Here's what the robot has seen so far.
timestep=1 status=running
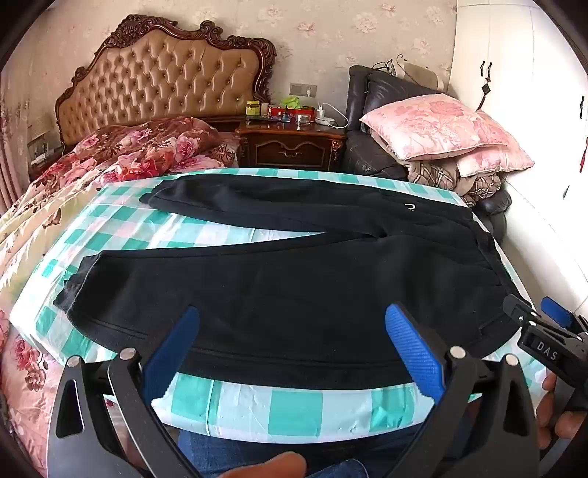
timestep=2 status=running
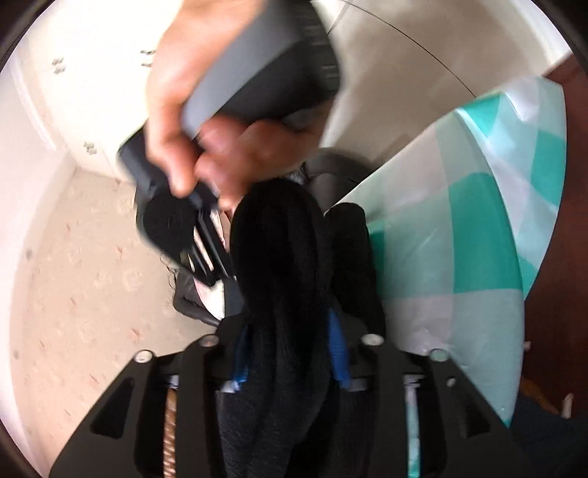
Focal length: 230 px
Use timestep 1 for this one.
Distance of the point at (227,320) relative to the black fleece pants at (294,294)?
I'd say 97 mm.
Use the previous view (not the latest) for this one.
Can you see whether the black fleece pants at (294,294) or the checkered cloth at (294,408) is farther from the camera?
The farther one is the black fleece pants.
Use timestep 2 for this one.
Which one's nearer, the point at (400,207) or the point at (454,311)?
Closer: the point at (454,311)
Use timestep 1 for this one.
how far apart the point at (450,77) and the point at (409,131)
About 1155 mm, straight-line.
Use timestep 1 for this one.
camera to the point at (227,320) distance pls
270 mm from the camera.
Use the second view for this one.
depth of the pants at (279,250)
It's roughly 102 mm from the lens.
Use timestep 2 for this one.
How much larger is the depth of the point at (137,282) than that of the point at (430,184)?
My estimate is 1217 mm.
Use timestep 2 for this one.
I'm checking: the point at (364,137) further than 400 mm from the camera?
Yes
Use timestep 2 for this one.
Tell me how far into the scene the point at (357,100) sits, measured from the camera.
Roughly 671 mm.
